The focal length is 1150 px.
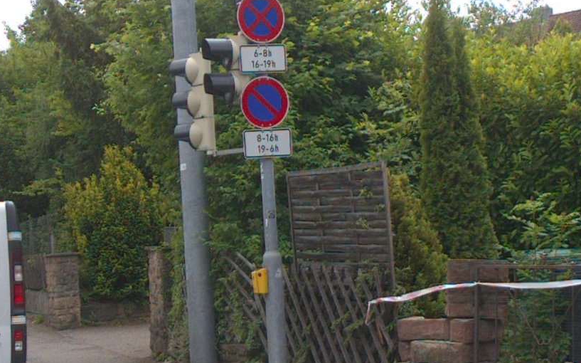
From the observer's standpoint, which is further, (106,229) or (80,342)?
(106,229)

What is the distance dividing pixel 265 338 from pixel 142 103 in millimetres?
3900

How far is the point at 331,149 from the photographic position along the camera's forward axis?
12232 millimetres

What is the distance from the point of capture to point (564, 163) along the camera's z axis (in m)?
11.4

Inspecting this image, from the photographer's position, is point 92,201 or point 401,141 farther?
point 92,201

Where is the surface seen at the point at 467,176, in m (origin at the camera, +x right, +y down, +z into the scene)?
(1.54, -0.03, 10.10)

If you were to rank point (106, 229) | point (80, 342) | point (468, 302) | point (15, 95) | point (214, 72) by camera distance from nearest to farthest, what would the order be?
1. point (468, 302)
2. point (214, 72)
3. point (80, 342)
4. point (106, 229)
5. point (15, 95)

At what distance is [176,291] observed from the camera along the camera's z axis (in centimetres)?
1361

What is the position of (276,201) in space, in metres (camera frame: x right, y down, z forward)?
(-0.14, 0.19, 11.41)

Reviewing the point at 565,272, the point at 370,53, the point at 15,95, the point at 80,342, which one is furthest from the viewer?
the point at 15,95

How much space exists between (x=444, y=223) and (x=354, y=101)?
3.00m

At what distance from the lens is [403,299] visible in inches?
334

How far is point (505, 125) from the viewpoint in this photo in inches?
496

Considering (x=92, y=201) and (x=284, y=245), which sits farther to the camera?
(x=92, y=201)

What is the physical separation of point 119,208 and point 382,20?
8.36 metres

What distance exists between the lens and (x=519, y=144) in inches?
460

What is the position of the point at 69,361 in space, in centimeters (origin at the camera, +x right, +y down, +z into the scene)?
(-285, 219, 1456)

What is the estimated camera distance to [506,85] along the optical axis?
11.9m

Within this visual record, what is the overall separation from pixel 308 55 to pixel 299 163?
1.35m

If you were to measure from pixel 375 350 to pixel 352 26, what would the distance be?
535 centimetres

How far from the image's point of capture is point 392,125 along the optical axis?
12465 mm

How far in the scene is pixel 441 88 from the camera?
1019 cm

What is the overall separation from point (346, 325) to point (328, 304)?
35cm
